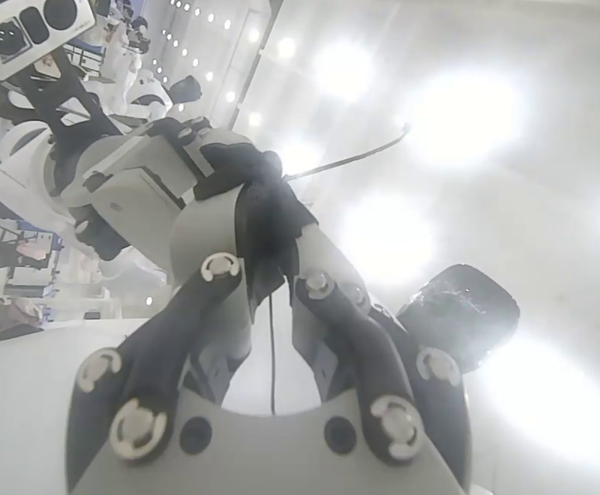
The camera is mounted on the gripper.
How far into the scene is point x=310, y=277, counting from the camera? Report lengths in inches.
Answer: 3.7 inches.
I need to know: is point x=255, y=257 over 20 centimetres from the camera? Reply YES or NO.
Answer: NO.
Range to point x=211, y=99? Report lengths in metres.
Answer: 5.981 metres.
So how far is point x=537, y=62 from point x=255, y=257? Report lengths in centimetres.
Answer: 480.5 centimetres.
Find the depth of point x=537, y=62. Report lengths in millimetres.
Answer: 3590 millimetres.
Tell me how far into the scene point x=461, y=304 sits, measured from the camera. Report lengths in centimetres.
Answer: 67.6 centimetres.
